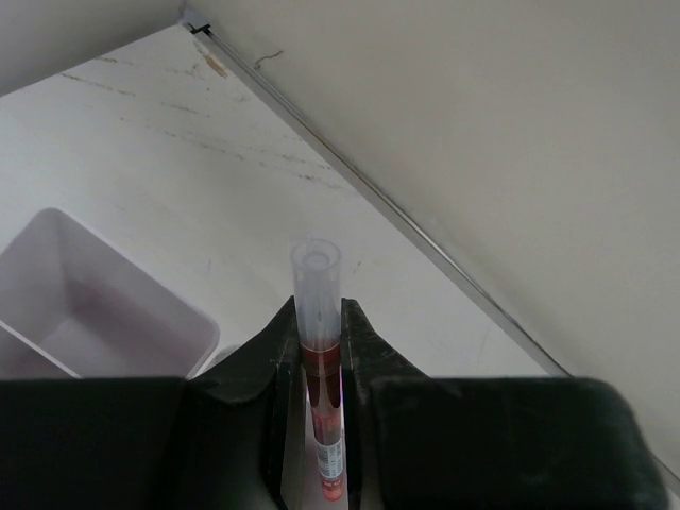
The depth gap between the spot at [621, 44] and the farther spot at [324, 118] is 188 millimeters.
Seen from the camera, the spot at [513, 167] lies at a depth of 337 millimeters.
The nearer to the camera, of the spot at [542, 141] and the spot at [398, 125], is the spot at [542, 141].
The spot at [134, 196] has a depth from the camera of 327 millimeters.
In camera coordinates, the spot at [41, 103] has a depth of 326 millimeters.
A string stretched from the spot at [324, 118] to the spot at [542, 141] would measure 215 millimeters.
